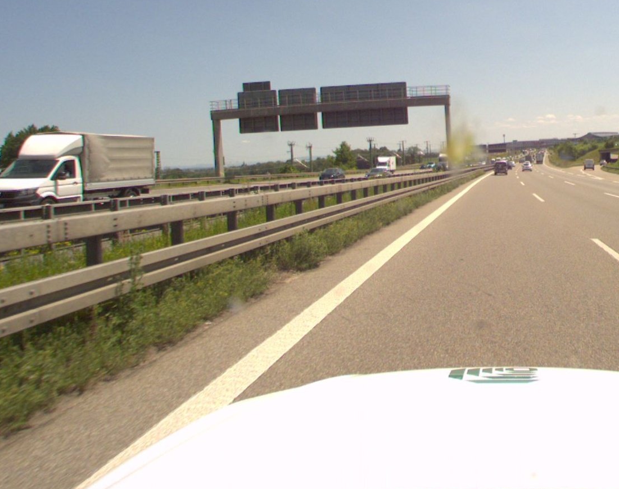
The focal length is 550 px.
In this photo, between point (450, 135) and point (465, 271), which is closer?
point (465, 271)

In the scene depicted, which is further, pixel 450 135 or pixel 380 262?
pixel 450 135

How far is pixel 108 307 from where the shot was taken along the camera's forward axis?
5.87 meters

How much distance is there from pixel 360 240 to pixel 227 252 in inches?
177

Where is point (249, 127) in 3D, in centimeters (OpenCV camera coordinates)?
(-580, -1208, 6068)

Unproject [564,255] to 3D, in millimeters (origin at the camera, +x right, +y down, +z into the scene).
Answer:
(4140, 275, 8446)

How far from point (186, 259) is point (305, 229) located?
2422mm

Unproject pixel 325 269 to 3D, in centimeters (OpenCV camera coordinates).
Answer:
(29, 36, 872)

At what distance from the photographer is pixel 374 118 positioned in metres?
55.4

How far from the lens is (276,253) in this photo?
29.6 ft

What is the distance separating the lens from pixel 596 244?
30.7 feet

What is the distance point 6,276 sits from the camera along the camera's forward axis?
8032mm

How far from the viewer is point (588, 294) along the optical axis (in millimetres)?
5829

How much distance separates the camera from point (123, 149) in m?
26.7

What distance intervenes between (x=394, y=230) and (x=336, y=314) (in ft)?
25.0

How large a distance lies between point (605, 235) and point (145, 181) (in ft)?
73.0

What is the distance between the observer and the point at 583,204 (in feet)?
61.6

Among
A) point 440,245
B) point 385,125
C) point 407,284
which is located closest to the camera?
point 407,284

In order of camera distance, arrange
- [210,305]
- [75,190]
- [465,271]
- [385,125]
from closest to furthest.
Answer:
[210,305] < [465,271] < [75,190] < [385,125]

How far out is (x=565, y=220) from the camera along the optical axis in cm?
1362

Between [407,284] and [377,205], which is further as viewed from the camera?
[377,205]

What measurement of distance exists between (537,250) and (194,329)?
19.6 ft

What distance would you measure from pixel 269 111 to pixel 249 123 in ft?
11.1
